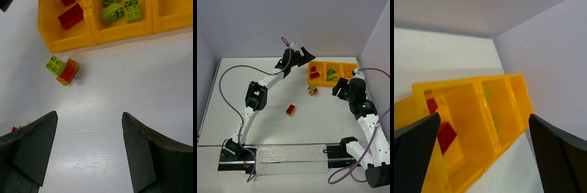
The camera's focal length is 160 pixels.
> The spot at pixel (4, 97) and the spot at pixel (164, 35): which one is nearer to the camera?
The spot at pixel (164, 35).
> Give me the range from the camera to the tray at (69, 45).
About 362 mm.
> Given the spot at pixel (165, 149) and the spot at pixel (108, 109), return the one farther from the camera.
The spot at pixel (108, 109).
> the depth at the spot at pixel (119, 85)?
About 355 mm.
